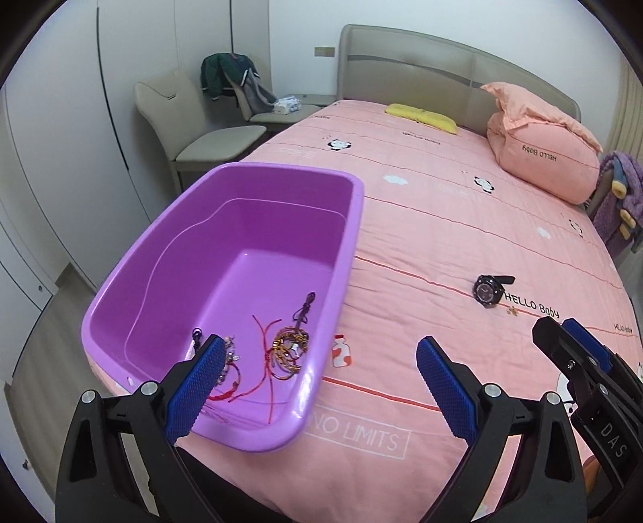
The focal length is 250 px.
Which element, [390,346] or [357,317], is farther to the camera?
[357,317]

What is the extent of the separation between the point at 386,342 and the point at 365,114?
4.405ft

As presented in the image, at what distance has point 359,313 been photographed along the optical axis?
40.3 cm

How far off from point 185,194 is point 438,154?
1011mm

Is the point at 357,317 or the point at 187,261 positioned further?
the point at 357,317

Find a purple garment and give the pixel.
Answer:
(619,201)

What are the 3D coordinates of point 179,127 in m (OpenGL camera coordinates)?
(-0.723, 0.719, -0.941)

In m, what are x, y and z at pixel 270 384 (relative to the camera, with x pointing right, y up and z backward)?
(-0.075, -0.165, -0.321)

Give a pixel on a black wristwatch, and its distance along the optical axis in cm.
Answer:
[488,290], 40.5 cm

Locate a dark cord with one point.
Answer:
[304, 308]

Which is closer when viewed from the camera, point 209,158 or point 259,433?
point 259,433

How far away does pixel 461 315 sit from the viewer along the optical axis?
0.402 metres

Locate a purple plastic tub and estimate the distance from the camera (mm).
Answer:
(354, 217), 276 mm

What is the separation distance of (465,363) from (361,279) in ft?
0.800

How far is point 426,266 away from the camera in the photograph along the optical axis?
481mm

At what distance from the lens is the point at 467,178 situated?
2.577 ft

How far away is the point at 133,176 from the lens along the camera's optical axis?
3.130 ft

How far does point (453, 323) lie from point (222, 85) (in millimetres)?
1649

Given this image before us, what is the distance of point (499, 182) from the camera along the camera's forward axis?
2.672 ft

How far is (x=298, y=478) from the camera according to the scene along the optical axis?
23.3 cm

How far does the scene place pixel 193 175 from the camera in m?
1.200
